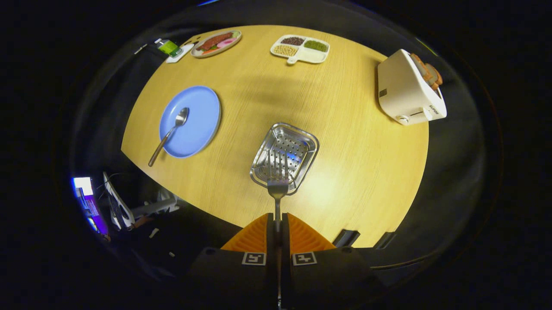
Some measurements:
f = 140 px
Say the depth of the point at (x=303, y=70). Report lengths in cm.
Estimated at 27.9 centimetres.
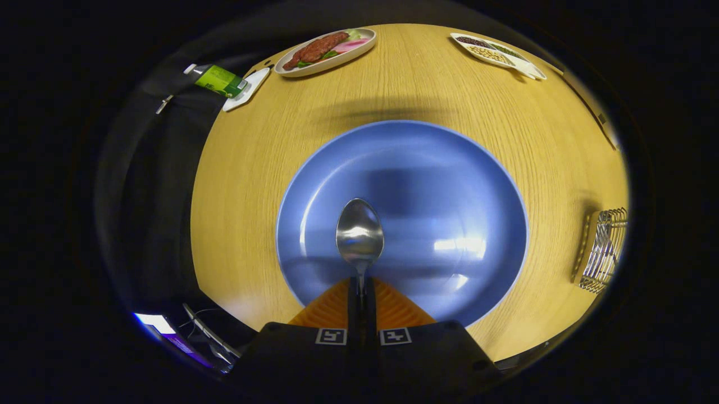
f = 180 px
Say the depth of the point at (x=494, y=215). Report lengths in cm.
Estimated at 11.9 centimetres.
